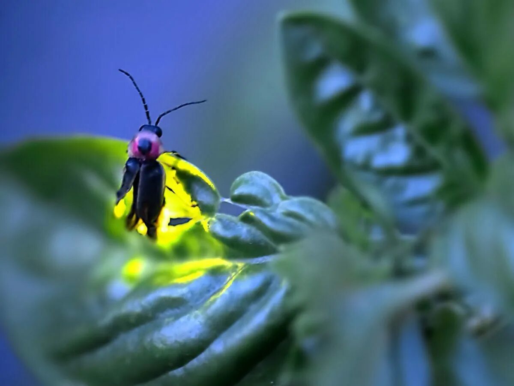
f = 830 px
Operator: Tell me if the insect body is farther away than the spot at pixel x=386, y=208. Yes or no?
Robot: yes
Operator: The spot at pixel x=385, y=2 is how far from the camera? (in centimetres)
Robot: roughly 6.3 cm
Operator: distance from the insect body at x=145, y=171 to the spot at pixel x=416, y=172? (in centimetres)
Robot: roughly 3.4 cm
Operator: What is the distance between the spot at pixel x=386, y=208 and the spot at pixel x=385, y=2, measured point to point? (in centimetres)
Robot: roughly 1.6 cm
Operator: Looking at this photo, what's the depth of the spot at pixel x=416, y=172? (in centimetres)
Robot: roughly 6.5 cm
